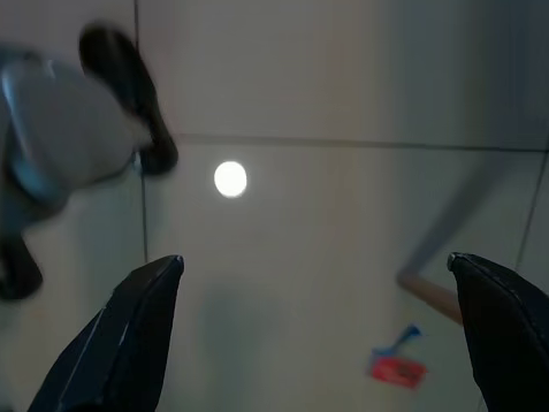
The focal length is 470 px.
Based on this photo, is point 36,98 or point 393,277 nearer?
point 36,98

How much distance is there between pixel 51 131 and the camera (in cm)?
22.9

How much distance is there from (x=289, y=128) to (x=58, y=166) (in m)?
0.419

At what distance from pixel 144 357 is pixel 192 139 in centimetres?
55.1

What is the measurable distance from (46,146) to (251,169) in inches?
16.40

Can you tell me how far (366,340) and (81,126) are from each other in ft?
1.925

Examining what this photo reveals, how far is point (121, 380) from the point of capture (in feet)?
0.239

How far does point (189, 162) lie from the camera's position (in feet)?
2.047

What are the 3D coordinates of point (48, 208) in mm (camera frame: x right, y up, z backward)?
(-122, -1, -254)

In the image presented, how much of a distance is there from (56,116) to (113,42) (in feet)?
1.109

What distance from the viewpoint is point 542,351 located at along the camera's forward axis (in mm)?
75

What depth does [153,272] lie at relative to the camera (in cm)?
9.8

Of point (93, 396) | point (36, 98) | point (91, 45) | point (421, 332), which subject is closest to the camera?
point (93, 396)

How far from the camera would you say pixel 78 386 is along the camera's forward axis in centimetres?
6.9

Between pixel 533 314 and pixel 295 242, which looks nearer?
pixel 533 314

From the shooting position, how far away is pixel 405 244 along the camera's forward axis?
2.236 feet

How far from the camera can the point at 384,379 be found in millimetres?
750

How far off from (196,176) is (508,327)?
56.8 cm

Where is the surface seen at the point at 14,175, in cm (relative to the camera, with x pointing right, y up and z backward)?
(-12.2, 1.4, -22.0)

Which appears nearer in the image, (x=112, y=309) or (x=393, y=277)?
(x=112, y=309)

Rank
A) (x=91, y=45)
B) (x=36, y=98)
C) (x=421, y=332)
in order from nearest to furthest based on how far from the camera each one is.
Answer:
(x=36, y=98) < (x=91, y=45) < (x=421, y=332)

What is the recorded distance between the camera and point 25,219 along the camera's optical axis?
9.80 inches

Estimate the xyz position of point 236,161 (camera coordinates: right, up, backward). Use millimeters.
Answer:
(-51, 60, -630)
